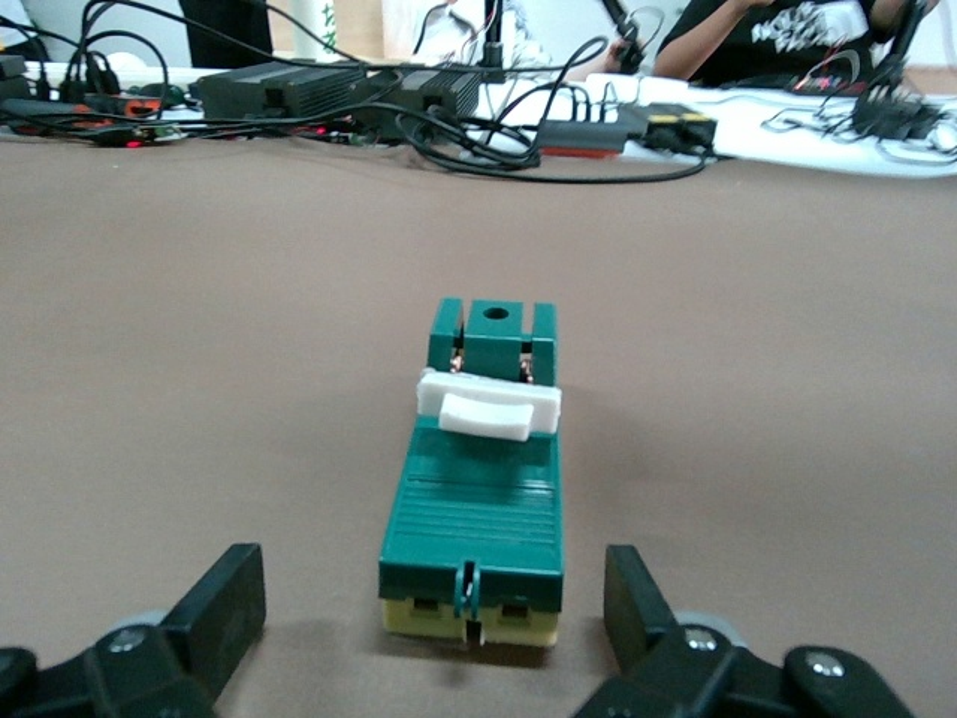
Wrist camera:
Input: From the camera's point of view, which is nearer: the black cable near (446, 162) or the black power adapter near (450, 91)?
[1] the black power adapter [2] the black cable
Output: [2] the black cable
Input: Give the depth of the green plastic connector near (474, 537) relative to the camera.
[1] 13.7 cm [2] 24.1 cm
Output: [1] 13.7 cm
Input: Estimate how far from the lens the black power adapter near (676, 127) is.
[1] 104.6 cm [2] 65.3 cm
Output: [2] 65.3 cm
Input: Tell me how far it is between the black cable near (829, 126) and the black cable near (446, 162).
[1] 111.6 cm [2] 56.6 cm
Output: [2] 56.6 cm
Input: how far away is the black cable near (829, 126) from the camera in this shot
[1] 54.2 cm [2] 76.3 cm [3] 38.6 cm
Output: [2] 76.3 cm
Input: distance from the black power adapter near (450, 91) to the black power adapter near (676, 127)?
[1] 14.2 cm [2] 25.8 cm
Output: [2] 25.8 cm
